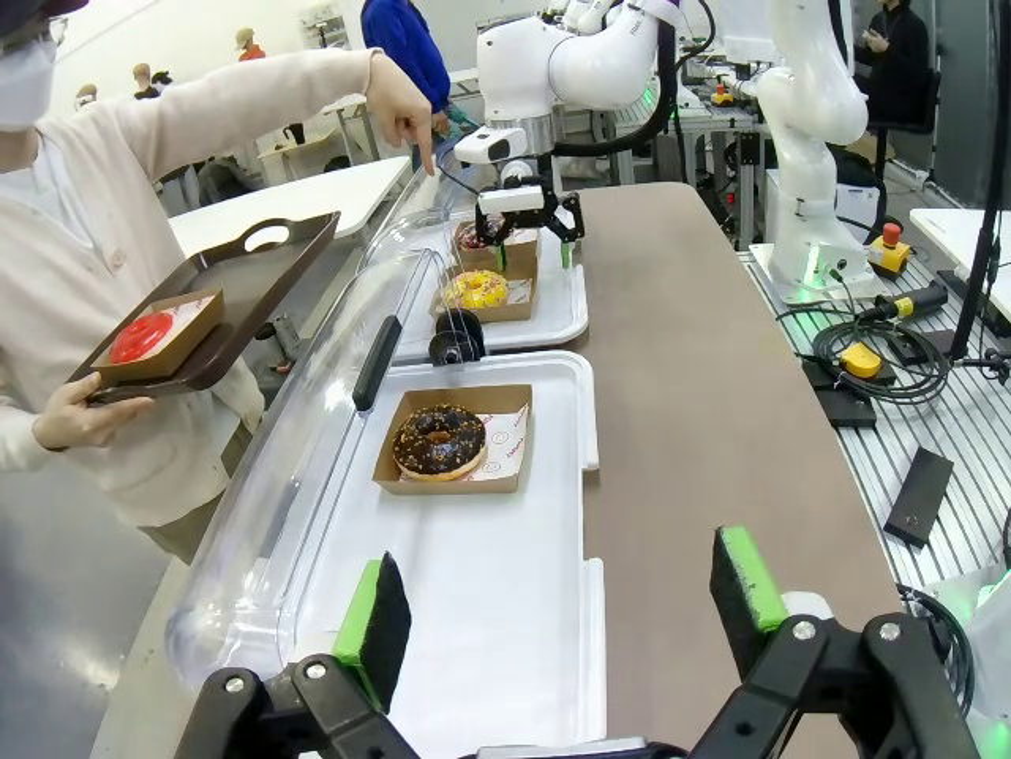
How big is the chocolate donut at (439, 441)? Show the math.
True size: about 9.2 cm
Opposite edges: (394, 442), (485, 442)
Size in pixels = 485 - 394 = 91 px
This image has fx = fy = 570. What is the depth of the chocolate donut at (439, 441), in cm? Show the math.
Distance = focal length * true size / size in pixels = 570 * 9.2 / 91 = 57.6 cm
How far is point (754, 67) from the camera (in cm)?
217.4
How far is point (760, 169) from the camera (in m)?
2.213
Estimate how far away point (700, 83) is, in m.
2.521
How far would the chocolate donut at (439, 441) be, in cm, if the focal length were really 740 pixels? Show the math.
Distance = focal length * true size / size in pixels = 740 * 9.2 / 91 = 74.8 cm
